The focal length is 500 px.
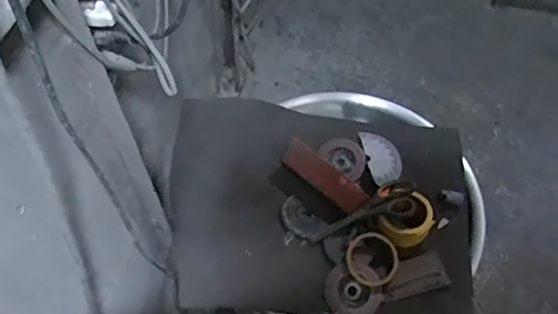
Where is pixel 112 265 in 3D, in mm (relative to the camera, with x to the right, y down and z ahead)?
(-254, 165, 763)

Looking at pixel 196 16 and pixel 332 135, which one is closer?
pixel 332 135

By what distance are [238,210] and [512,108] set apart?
88.4 cm

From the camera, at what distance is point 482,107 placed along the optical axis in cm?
139.1

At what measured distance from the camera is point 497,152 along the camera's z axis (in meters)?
1.340

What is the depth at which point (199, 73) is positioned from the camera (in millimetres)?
1252

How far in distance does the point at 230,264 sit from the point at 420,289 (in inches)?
12.50

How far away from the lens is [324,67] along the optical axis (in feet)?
5.213

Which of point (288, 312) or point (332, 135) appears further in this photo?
point (332, 135)

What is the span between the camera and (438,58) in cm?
146.6

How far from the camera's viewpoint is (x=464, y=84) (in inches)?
55.64

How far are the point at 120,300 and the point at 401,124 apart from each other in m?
0.623

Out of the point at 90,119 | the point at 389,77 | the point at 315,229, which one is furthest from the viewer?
the point at 389,77

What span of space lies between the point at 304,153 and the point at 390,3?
3.364ft

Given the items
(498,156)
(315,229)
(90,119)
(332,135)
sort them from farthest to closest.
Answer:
(498,156)
(332,135)
(315,229)
(90,119)

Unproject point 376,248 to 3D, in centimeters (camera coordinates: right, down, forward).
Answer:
(16.4, 15.4, 83.9)

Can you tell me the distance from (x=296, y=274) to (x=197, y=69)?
2.034 ft

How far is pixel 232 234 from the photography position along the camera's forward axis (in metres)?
0.871

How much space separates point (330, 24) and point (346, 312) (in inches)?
42.51

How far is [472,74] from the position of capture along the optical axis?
1400 millimetres

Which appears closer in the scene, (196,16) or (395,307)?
(395,307)

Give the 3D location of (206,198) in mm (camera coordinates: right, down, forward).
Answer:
(-128, 74, 888)

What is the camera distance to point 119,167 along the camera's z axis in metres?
0.733
